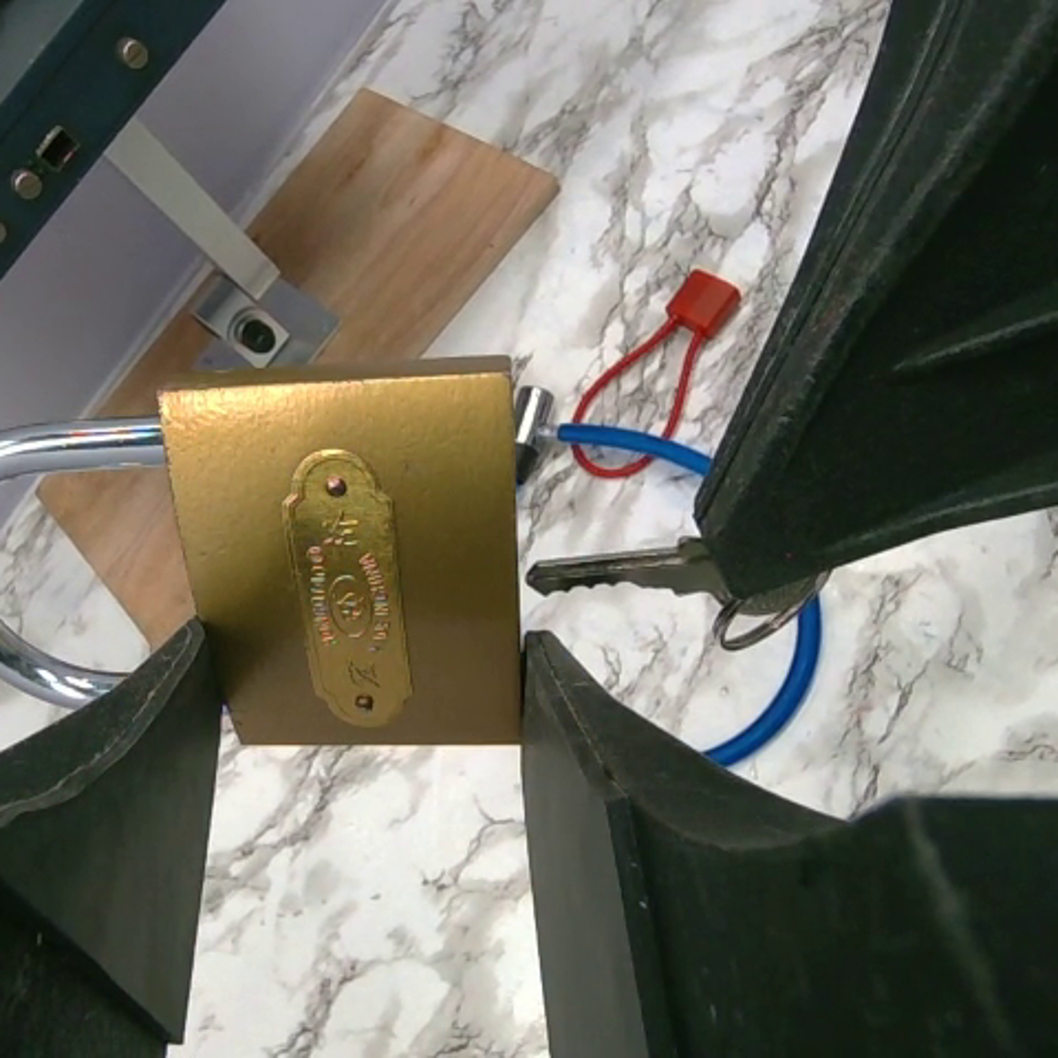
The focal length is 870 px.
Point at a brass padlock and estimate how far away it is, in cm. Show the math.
Location: (349, 530)
Opposite edges: (186, 560), (514, 550)
Span in pixels = sqrt((514 - 186)^2 + (560 - 550)^2) = 328 px
Actual span ≈ 4.9 cm
Distance from the camera = focal length * actual span / span in pixels = 870 * 4.9 / 328 = 13.0 cm
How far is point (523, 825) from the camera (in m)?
0.486
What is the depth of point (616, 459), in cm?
53.2
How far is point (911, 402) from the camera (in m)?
0.108
